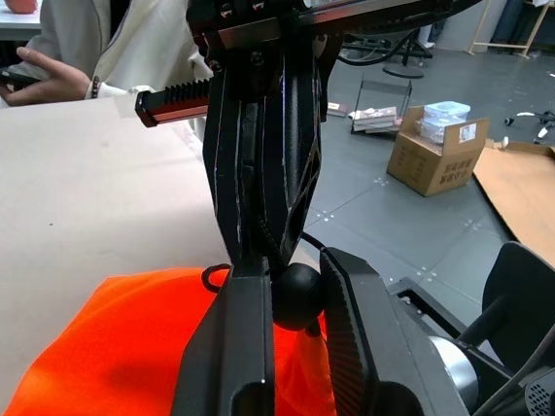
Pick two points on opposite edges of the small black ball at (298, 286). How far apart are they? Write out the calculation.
Real size ~ 1.7 cm
Opposite edges: (298, 263), (298, 329)
Apparent size = 329 - 263 = 66 px
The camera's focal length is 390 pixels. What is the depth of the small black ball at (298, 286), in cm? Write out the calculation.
Distance from the camera = focal length * real size / apparent size = 390 * 1.7 / 66 = 10.0 cm
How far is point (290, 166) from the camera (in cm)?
10.6
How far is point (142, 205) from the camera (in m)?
0.35
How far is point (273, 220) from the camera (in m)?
0.10
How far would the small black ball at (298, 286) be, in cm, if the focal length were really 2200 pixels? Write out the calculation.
Distance from the camera = focal length * real size / apparent size = 2200 * 1.7 / 66 = 56.7 cm
